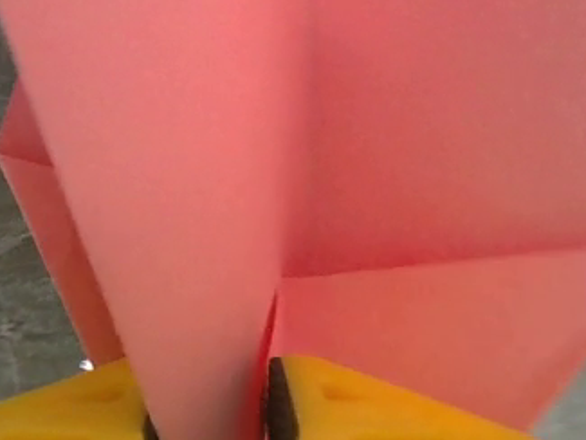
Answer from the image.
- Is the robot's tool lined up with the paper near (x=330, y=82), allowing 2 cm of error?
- No.
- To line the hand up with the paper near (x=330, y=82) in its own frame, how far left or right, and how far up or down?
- 2 cm to the right, 3 cm up.
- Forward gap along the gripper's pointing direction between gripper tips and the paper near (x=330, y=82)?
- 4 cm.
